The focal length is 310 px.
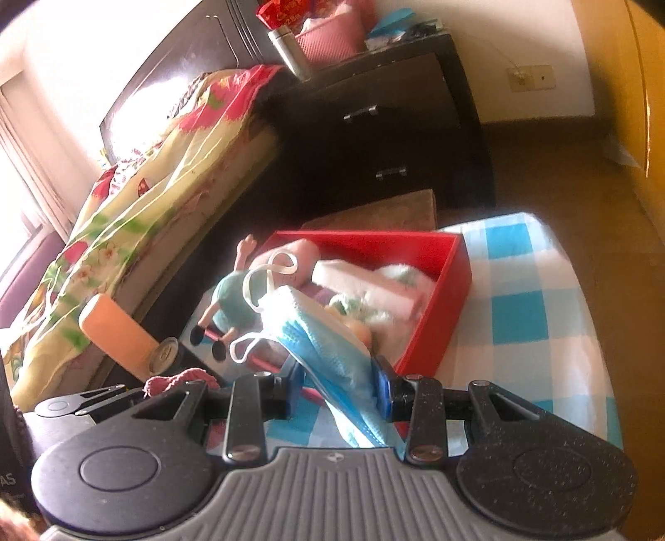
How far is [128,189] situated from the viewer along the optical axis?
683 millimetres

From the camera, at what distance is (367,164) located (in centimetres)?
80.2

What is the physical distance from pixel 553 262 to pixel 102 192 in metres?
1.663

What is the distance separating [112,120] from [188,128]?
1.291 meters

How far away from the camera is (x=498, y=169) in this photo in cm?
86.3

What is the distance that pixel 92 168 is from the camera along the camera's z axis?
1885 millimetres

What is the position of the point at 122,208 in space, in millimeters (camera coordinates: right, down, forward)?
(-571, -212, 666)

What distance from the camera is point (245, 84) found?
731 millimetres

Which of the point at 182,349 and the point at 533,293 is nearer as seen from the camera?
the point at 533,293

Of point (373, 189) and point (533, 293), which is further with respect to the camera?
point (373, 189)

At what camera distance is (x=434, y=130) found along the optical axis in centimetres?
64.8

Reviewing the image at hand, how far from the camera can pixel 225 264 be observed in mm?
680

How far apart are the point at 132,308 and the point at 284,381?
21.18 inches

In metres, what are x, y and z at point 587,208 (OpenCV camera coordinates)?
(0.665, -0.209, 0.596)

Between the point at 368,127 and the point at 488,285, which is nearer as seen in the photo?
the point at 488,285

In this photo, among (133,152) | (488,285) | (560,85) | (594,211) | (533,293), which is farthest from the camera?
(133,152)

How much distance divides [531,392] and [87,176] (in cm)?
318.7

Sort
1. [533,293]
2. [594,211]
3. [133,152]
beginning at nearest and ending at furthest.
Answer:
[533,293] → [594,211] → [133,152]

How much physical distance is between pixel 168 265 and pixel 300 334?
1.816ft

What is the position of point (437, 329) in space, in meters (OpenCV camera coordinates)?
(0.085, 0.035, 0.250)

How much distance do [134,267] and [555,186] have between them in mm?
1069

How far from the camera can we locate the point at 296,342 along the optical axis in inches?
4.77

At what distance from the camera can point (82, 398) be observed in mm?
159
